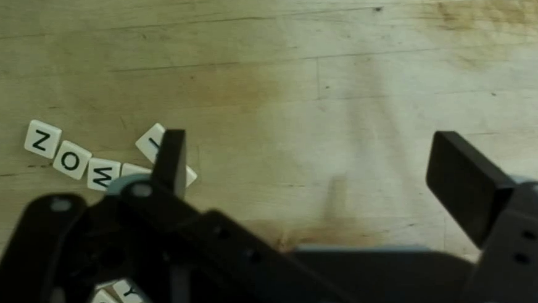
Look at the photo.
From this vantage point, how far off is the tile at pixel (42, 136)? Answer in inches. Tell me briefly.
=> Measured from the camera, the tile at pixel (42, 136) is 10.4 in away.
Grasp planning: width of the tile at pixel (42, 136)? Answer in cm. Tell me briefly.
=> The real-world width of the tile at pixel (42, 136) is close to 1.9 cm.
